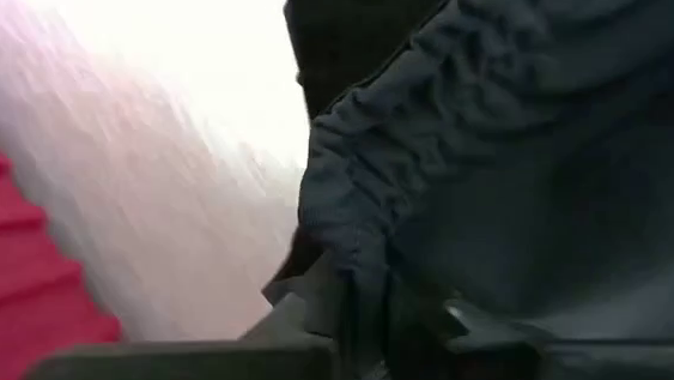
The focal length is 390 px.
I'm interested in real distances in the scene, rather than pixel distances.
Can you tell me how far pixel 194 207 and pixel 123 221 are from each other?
4.0 centimetres

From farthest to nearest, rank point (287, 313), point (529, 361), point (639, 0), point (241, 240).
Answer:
point (241, 240)
point (639, 0)
point (287, 313)
point (529, 361)

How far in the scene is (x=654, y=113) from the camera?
4.69 inches

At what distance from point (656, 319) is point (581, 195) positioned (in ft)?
0.15

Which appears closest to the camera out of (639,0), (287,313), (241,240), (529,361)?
(529,361)

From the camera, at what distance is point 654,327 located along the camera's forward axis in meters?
0.13

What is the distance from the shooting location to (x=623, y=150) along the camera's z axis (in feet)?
0.40

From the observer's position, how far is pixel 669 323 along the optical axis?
0.13 m

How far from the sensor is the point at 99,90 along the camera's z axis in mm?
178

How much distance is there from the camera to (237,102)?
160 millimetres

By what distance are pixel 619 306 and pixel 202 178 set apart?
163 mm

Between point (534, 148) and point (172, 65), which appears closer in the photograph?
point (534, 148)

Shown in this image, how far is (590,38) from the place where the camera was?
0.359 feet

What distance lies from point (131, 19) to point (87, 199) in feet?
0.28

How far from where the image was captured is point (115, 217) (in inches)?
7.08

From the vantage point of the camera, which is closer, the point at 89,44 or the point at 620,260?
the point at 620,260

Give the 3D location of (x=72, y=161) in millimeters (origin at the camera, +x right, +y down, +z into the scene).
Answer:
(-129, -14, 184)

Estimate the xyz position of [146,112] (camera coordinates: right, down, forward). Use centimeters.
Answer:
(-8.6, -3.5, 17.2)

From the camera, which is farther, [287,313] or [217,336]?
[217,336]

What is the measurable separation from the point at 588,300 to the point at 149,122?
0.19 m

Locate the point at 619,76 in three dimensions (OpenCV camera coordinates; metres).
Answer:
(0.082, -0.033, 0.115)

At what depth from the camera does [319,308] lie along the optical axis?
6.7 cm

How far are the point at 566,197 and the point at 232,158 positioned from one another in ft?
0.41
